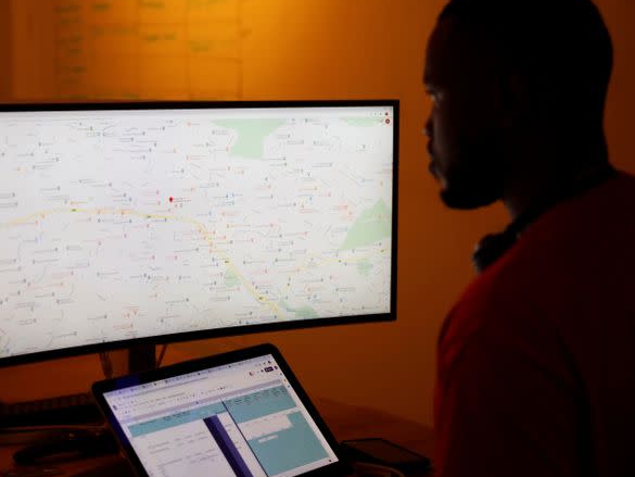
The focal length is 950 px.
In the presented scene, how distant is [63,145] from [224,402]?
43 centimetres

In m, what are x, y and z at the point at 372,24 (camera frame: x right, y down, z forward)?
(0.16, -0.63, 2.78)

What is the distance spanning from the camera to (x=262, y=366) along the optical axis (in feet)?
4.53

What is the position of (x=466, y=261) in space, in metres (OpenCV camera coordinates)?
(0.41, 0.06, 2.63)

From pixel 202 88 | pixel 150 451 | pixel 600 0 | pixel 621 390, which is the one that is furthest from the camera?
pixel 202 88

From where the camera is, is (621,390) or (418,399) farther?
(418,399)

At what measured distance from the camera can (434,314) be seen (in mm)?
2725

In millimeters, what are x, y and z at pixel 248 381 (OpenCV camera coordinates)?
(-99, 203, 1348)

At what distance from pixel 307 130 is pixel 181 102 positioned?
21 cm

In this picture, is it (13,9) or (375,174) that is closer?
(375,174)

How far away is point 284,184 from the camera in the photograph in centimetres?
151

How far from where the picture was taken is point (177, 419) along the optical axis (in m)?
1.26

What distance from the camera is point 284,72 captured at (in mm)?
3050

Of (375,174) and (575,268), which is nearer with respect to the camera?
(575,268)

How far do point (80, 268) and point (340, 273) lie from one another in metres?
0.43

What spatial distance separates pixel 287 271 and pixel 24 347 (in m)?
0.42

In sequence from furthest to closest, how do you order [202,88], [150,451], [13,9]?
1. [13,9]
2. [202,88]
3. [150,451]

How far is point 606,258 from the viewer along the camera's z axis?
2.72ft

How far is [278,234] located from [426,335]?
4.30ft

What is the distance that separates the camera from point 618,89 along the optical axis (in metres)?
2.30

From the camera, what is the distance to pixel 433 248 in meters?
2.69

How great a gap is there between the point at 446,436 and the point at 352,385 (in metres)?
2.19

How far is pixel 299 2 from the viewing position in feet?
9.81
